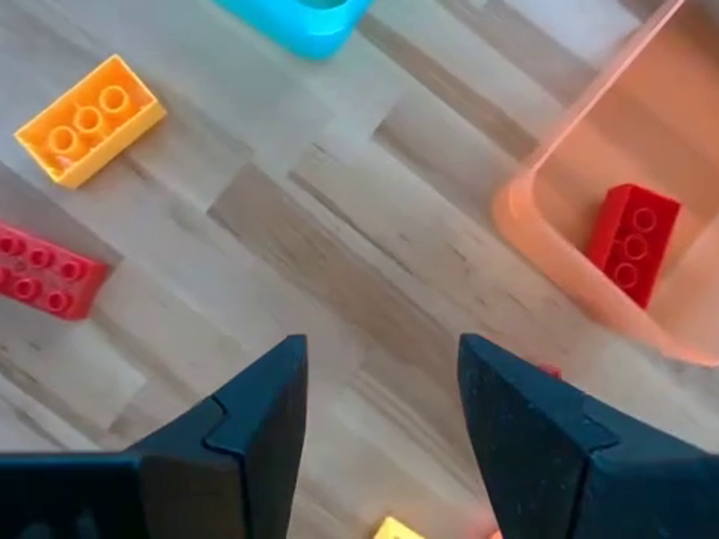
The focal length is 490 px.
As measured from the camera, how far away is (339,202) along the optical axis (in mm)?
272

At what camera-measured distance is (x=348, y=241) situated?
0.272 metres

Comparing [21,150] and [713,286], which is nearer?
[21,150]

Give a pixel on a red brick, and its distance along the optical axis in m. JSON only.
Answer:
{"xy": [634, 238], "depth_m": 0.268}

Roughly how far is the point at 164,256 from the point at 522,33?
0.242m

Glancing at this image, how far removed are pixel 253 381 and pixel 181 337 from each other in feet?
0.644

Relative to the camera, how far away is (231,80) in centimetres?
26.8

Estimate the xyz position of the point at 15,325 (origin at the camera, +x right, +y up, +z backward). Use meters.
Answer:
(-0.182, -0.030, -0.249)

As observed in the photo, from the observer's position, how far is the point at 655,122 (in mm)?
295

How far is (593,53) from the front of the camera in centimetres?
29.3

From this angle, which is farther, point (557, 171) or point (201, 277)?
point (557, 171)

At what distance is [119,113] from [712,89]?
0.340 meters

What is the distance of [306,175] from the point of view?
271mm

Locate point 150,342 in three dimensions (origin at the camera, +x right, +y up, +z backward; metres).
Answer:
(-0.112, -0.039, -0.257)

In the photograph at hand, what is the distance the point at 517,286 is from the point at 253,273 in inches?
5.90

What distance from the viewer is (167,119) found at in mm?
262

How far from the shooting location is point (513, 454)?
0.081m

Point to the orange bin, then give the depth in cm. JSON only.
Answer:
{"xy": [694, 178], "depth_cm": 29.7}
